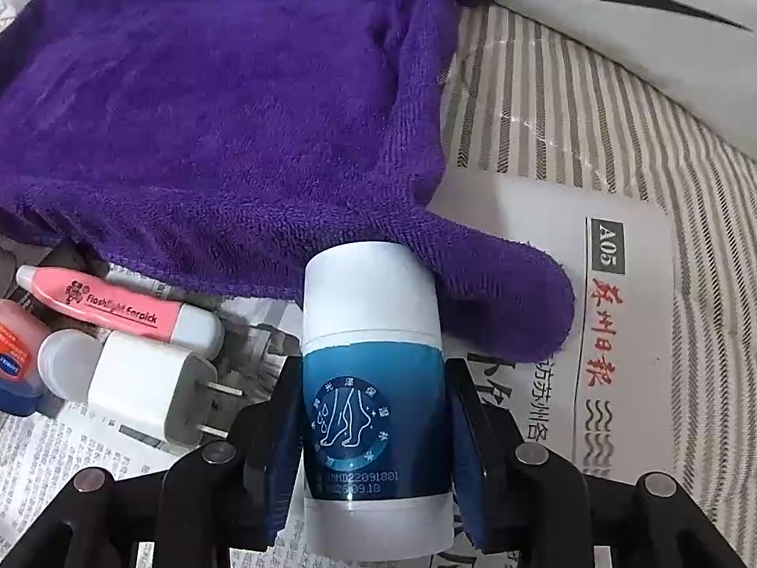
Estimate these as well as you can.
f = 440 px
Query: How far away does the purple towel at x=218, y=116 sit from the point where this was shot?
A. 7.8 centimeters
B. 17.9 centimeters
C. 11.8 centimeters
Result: B
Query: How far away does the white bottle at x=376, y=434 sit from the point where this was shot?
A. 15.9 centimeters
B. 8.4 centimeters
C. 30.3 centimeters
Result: B
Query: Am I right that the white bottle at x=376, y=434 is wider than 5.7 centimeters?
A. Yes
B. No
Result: B
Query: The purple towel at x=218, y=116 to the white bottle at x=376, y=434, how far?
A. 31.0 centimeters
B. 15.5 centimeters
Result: B
